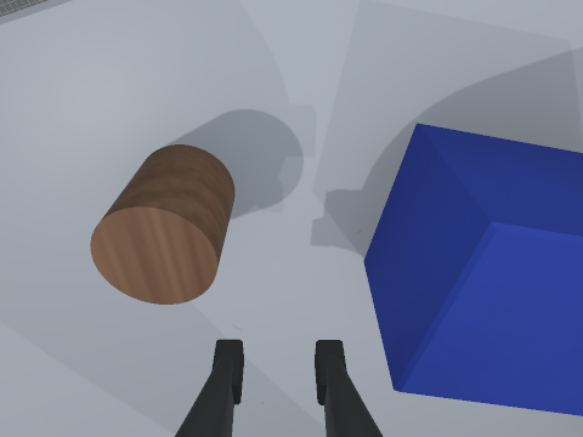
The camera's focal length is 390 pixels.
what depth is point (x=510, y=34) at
117 mm
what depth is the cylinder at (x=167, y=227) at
105 mm
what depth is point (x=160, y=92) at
126 mm
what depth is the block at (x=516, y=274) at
89 mm
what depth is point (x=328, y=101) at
128 mm
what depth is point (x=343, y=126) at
133 mm
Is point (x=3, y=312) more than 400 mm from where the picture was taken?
no
